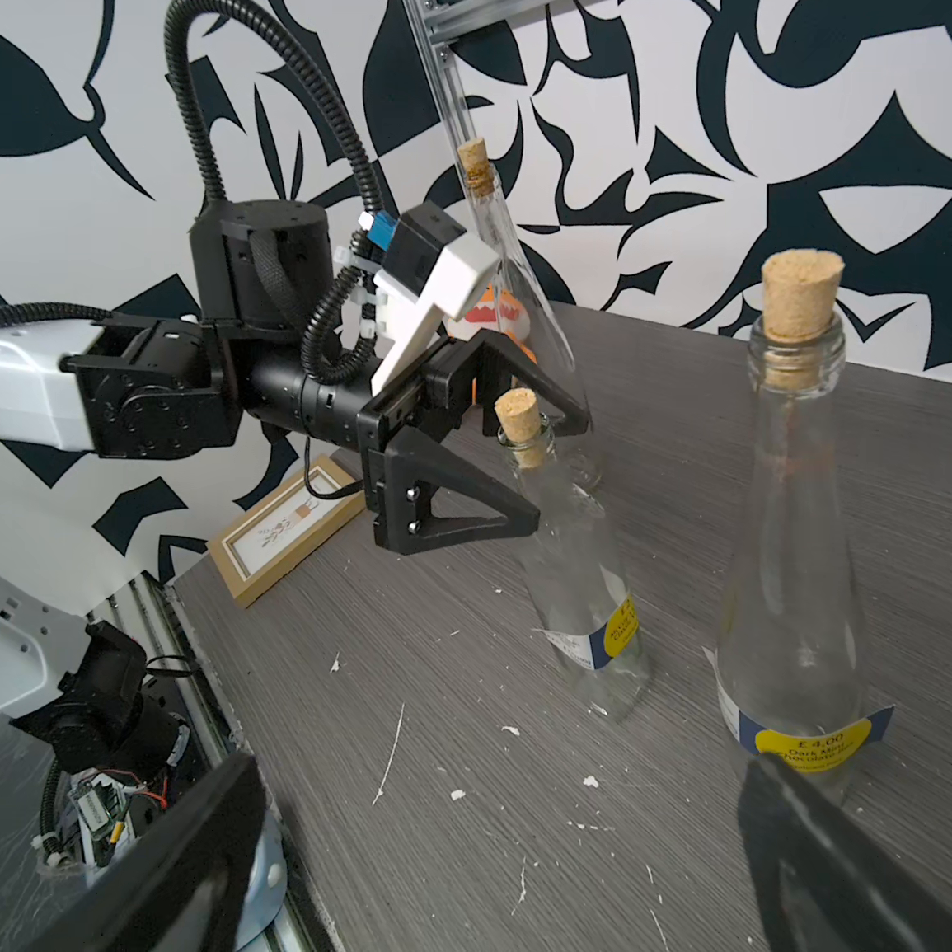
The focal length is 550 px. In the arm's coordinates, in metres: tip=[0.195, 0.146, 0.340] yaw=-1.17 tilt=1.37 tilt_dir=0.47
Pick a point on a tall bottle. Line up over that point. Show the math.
Tall bottle: pixel (789, 520)
Where the gripper would land: below the picture
Offset right in the picture ≈ 0.083 m
Offset up in the picture ≈ 0.108 m
Picture right, in the arm's axes = (cos(yaw), sin(yaw)) = (cos(-1.17), sin(-1.17)) = (0.390, -0.921)
Picture up, in the arm's axes = (-sin(yaw), cos(yaw)) = (0.921, 0.390)
Move = offset right × picture right + offset up × picture up = 0.083 × (0.390, -0.921) + 0.108 × (0.921, 0.390) = (0.132, -0.034) m
Goal = tip + move = (0.195, 0.146) + (0.132, -0.034) = (0.327, 0.112) m
Length of the move = √(0.132² + (-0.034)²) = 0.136 m
Lined up already (within 0.02 m)? 0.136 ≥ 0.02, so no
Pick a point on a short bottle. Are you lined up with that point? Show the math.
Short bottle: pixel (576, 562)
Where the gripper would land: below the picture
Offset right in the picture ≈ -0.013 m
Offset up in the picture ≈ 0.179 m
Picture right, in the arm's axes = (cos(yaw), sin(yaw)) = (cos(-1.17), sin(-1.17)) = (0.390, -0.921)
Picture up, in the arm's axes = (-sin(yaw), cos(yaw)) = (0.921, 0.390)
Move = offset right × picture right + offset up × picture up = -0.013 × (0.390, -0.921) + 0.179 × (0.921, 0.390) = (0.160, 0.082) m
Goal = tip + move = (0.195, 0.146) + (0.160, 0.082) = (0.355, 0.228) m
Length of the move = √(0.160² + 0.082²) = 0.180 m
Lined up (within 0.02 m)? 0.180 ≥ 0.02, so no
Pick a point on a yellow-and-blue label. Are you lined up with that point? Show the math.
Yellow-and-blue label: pixel (607, 640)
Where the gripper would land: below the picture
Offset right in the picture ≈ -0.011 m
Offset up in the picture ≈ 0.175 m
Picture right, in the arm's axes = (cos(yaw), sin(yaw)) = (cos(-1.17), sin(-1.17)) = (0.390, -0.921)
Picture up, in the arm's axes = (-sin(yaw), cos(yaw)) = (0.921, 0.390)
Move = offset right × picture right + offset up × picture up = -0.011 × (0.390, -0.921) + 0.175 × (0.921, 0.390) = (0.157, 0.078) m
Goal = tip + move = (0.195, 0.146) + (0.157, 0.078) = (0.352, 0.224) m
Length of the move = √(0.157² + 0.078²) = 0.175 m
Lined up (within 0.02 m)? 0.175 ≥ 0.02, so no
